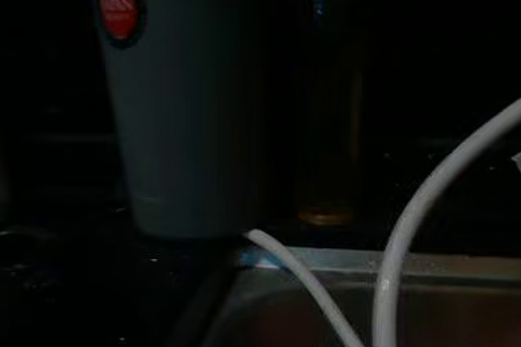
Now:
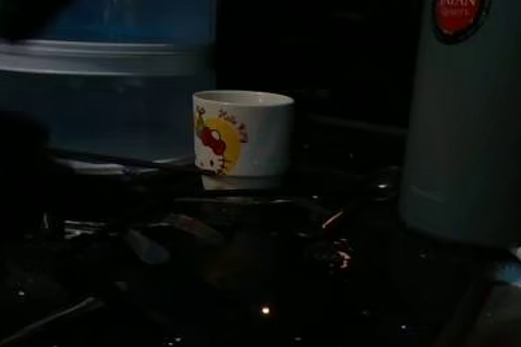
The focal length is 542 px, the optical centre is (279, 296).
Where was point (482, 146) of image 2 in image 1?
[185, 142]
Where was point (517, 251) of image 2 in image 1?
[249, 235]
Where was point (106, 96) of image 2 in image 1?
out of view
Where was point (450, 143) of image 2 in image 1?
[156, 144]
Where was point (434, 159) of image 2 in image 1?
[147, 162]
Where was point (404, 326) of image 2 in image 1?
[127, 337]
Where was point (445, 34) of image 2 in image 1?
[116, 39]
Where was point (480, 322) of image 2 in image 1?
[222, 311]
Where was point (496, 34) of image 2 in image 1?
[163, 33]
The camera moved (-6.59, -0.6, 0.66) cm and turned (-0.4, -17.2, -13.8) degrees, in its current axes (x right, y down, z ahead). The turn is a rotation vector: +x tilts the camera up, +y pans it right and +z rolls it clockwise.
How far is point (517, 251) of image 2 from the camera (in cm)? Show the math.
In image 1: (249, 235)
Lens distortion: small
Without the rotation = (249, 235) rotated by (0.4, 17.2, 13.8) degrees = (430, 244)
Parallax in x = 430 - 517 = -87 px
Pixels from centre = 430 - 279 = 151 px
Depth = (focal length * move right - pixels from centre * move ahead) / parallax = (542 * (-6.59) - 151 * 0.66) / (-87) = (-3571.78 - 99.66) / (-87) = -3671.44 / (-87) = 42.2 cm
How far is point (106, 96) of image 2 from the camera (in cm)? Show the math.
In image 1: out of view, so can't triangulate
Depth by eye: about 47.4 cm
